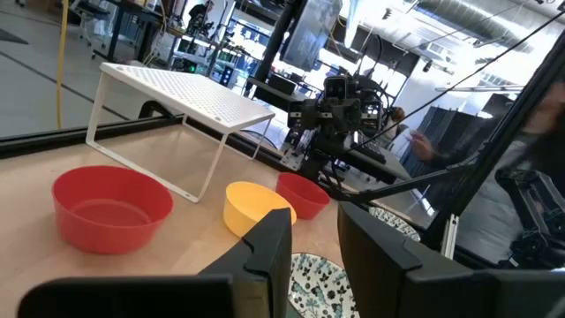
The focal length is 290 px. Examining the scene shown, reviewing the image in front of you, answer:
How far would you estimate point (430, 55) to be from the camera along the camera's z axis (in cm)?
399.6

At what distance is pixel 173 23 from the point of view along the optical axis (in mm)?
3316

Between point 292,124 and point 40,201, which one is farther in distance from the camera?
point 292,124

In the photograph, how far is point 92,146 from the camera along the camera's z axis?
460 millimetres

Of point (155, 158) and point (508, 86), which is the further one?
point (508, 86)

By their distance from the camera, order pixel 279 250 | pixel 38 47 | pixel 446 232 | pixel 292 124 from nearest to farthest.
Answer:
1. pixel 279 250
2. pixel 292 124
3. pixel 446 232
4. pixel 38 47

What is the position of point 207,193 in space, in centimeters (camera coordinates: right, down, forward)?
(-13.3, 5.4, 49.5)

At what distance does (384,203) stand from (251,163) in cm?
40.7

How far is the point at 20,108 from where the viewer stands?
6.042ft

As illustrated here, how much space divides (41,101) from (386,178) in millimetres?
2394

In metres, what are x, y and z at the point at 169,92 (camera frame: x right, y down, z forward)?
(-0.175, -0.105, 0.431)

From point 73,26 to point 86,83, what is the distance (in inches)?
69.29

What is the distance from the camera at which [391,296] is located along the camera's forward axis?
6.3 centimetres

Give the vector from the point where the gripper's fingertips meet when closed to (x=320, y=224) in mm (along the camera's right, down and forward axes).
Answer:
(62, 108, 468)

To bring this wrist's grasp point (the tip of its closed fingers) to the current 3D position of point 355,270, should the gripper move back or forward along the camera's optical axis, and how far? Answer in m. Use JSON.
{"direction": "back", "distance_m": 0.025}

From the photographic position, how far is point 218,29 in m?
3.582

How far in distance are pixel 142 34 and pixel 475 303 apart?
398.5 cm

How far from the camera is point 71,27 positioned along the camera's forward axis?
148.38 inches

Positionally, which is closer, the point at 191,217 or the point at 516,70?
the point at 191,217

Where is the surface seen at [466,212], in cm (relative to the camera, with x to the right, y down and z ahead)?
(49.4, 13.8, 77.1)

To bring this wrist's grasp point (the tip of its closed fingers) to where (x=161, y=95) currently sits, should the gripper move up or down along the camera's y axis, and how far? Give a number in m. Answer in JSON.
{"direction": "up", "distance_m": 0.115}

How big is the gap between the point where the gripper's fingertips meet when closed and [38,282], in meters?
0.269

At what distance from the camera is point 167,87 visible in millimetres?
457

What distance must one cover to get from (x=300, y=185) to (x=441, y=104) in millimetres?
4071

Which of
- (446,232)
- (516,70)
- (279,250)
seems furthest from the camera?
(516,70)

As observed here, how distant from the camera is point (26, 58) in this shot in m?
2.506

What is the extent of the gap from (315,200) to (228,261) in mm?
582
